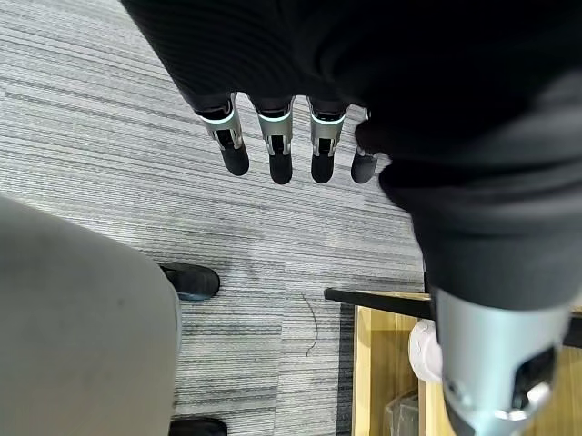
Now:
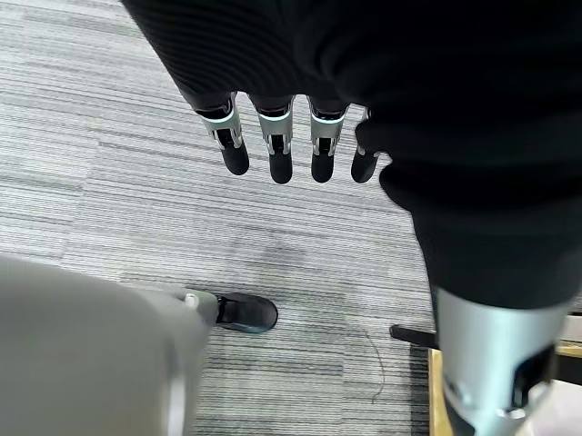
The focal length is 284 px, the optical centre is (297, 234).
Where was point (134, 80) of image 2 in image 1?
[47, 21]
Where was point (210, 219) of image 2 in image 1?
[144, 186]
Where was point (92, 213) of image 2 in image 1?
[1, 174]
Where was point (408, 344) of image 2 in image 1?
[339, 304]
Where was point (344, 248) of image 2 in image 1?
[285, 219]
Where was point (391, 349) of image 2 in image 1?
[324, 309]
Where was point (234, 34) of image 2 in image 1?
on the gripper
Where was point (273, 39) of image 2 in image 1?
on the gripper
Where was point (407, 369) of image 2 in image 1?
[338, 325]
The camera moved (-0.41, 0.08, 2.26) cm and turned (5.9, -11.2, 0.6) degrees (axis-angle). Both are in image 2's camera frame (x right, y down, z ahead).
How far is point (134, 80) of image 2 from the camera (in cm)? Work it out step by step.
Same point in image 1: (47, 21)
Lens distortion: small
With the camera's turn undone = (47, 21) rotated by (-5.9, 11.2, -0.6) degrees = (142, 88)
Disparity in x = 142 - 134 = 8 px, too small to triangulate
Depth ≈ 61.6 cm
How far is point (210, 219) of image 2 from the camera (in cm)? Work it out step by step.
Same point in image 1: (144, 186)
Lens distortion: small
With the camera's turn undone = (144, 186) rotated by (-5.9, 11.2, -0.6) degrees = (211, 220)
Disparity in x = 211 - 210 = 1 px, too small to triangulate
Depth ≈ 57.3 cm
